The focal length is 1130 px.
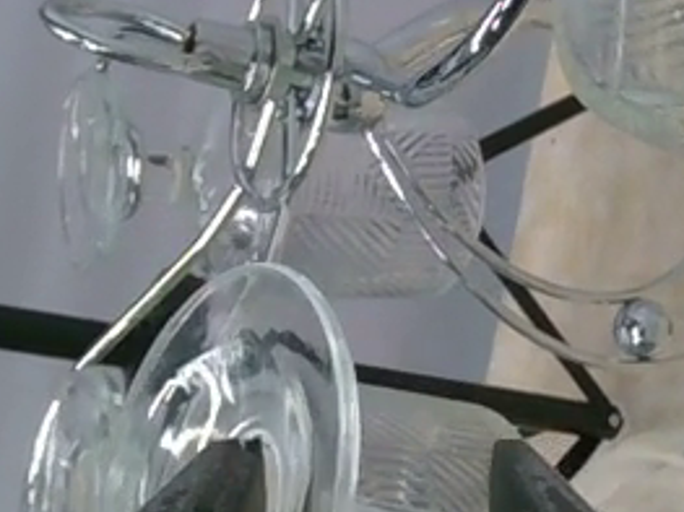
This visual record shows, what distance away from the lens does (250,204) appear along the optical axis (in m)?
0.250

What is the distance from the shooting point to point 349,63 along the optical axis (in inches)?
8.10

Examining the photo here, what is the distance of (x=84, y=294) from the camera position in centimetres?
67.7

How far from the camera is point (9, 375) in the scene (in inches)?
26.15

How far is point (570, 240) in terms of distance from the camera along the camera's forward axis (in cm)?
67.7

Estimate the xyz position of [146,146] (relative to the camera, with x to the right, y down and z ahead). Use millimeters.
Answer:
(-53, -29, 311)

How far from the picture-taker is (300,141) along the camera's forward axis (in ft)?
0.748

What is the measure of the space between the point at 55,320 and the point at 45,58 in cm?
25.1

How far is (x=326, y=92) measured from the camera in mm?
208

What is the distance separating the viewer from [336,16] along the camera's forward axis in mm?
215

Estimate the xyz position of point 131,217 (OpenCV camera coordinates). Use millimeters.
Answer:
(-58, -10, 314)

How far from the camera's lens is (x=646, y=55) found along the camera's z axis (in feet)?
0.467

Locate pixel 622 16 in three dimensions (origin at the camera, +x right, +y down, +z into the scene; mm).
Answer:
(35, -30, 140)
